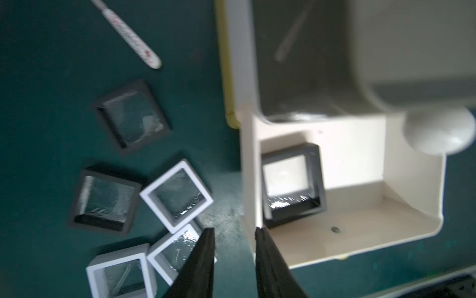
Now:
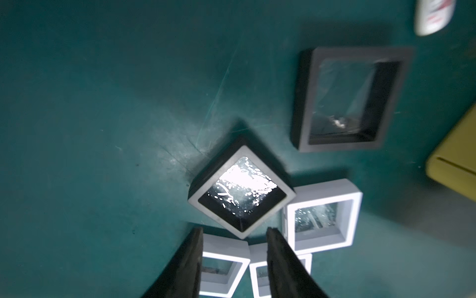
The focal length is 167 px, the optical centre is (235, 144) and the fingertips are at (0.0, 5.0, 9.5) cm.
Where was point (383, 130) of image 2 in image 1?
[175, 119]
